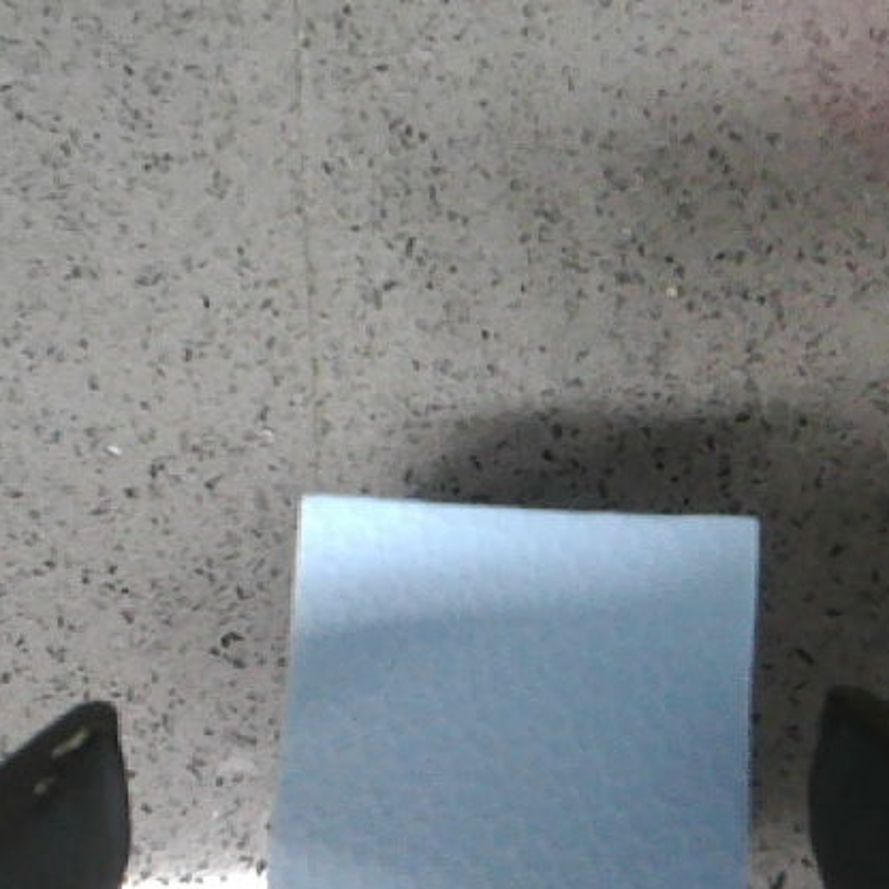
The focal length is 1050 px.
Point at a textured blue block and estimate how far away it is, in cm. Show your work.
Pixel: (511, 821)
Edges: (284, 746), (747, 769)
Span in the image = sqrt((747 - 284)**2 + (769 - 746)**2) = 464 px
Physical span ~ 5.8 cm
Distance from the camera = focal length * physical span / span in the image = 1050 * 5.8 / 464 = 13.1 cm
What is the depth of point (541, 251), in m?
0.200
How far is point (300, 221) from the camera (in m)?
0.204
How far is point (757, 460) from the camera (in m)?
0.192
